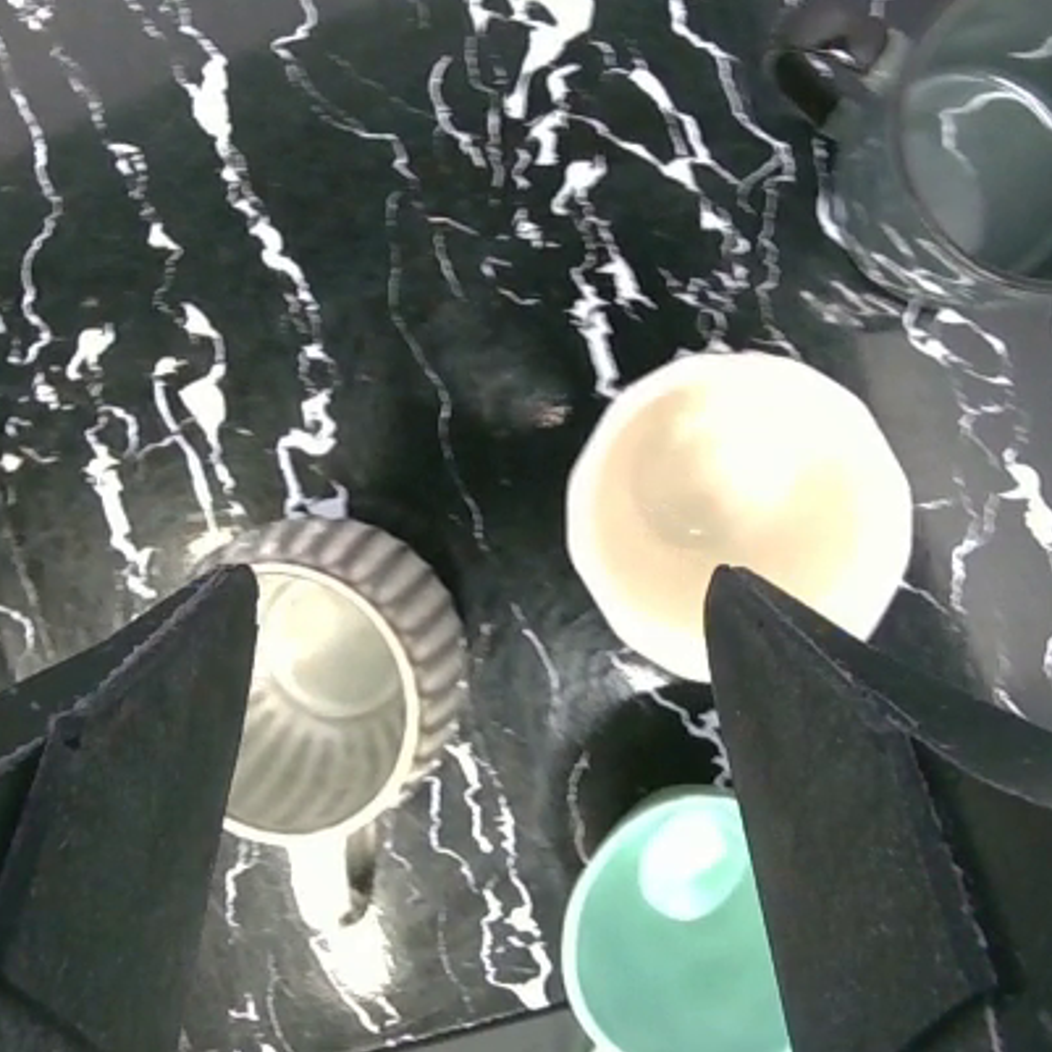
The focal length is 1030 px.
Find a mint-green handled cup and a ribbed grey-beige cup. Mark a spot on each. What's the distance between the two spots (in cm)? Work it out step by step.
Mint-green handled cup: at (670, 974), depth ~ 35.5 cm
Ribbed grey-beige cup: at (360, 665), depth ~ 37.8 cm
Gap in the image plane ~ 15.1 cm
Depth gap = 37.8 - 35.5 = 2.3 cm
Distance = sqrt(gap in the image plane**2 + depth gap**2) = sqrt(15.1**2 + 2.3**2) = 15.3 cm
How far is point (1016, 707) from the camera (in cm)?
36.1
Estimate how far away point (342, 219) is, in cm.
37.2
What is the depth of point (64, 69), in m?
0.377
